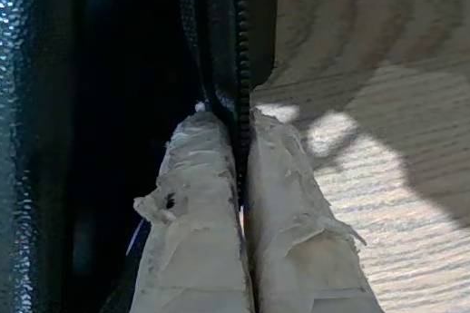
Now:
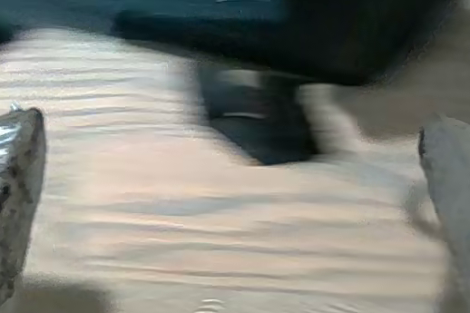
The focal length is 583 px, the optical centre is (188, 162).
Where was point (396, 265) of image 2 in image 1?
out of view
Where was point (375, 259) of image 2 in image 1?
out of view
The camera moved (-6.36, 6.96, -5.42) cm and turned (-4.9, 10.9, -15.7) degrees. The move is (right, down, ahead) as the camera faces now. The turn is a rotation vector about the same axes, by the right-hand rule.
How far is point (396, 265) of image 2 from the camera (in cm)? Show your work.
Match in image 1: out of view, so can't triangulate
Depth ≈ 41.4 cm
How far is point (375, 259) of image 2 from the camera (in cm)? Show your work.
Match in image 1: out of view, so can't triangulate
Depth ≈ 41.3 cm
